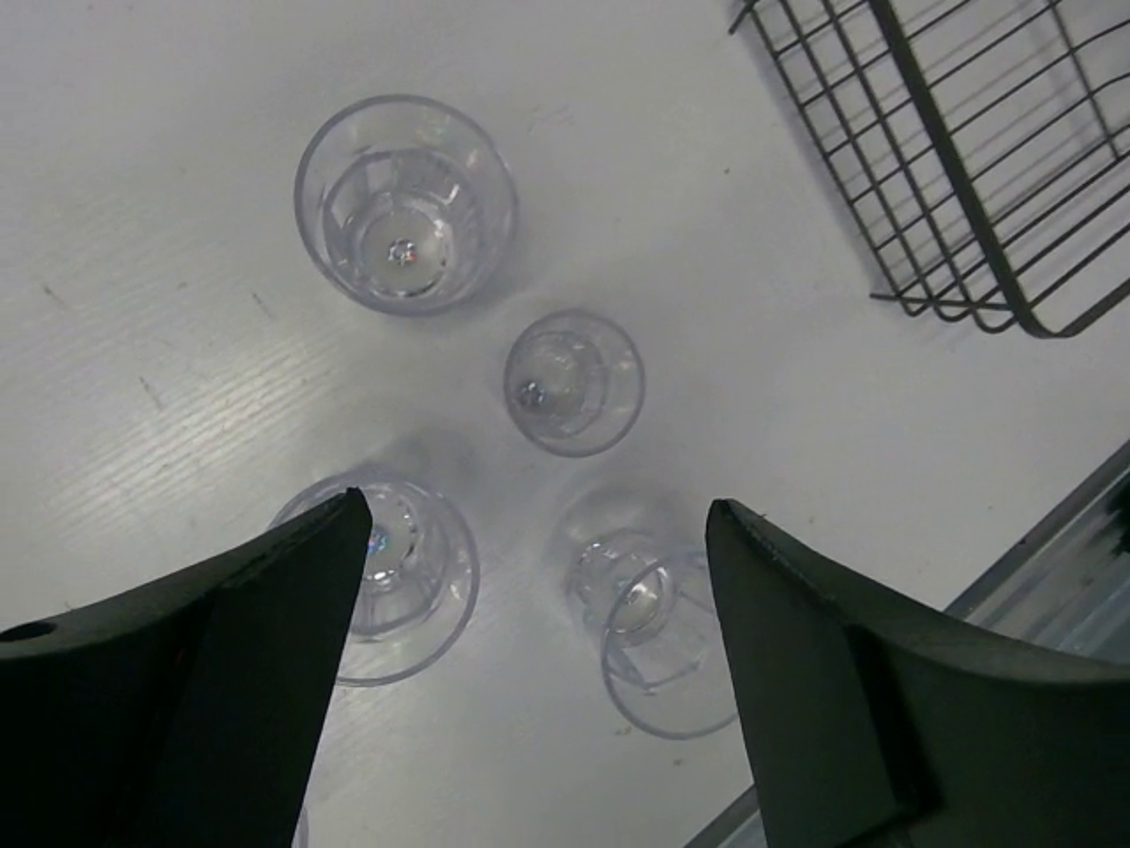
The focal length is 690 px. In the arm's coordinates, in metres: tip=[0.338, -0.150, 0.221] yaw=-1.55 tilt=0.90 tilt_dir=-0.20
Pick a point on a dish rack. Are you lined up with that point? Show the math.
Dish rack: pixel (966, 122)
Spot straight below the gripper: (443, 456)
Offset right in the picture ≈ 0.319 m
Offset up in the picture ≈ 0.206 m
Picture right, in the arm's axes = (cos(yaw), sin(yaw)) = (cos(-1.55), sin(-1.55)) = (0.021, -1.000)
Picture up, in the arm's axes = (-sin(yaw), cos(yaw)) = (1.000, 0.021)
Move = offset right * picture right + offset up * picture up = 0.319 * (0.021, -1.000) + 0.206 * (1.000, 0.021) = (0.213, -0.315) m
New position = tip + move = (0.338, -0.150) + (0.213, -0.315) = (0.551, -0.465) m
Length of the move = sqrt(0.213^2 + (-0.315)^2) = 0.380 m
Lined up (within 0.02 m)? 0.380 >= 0.02, so no
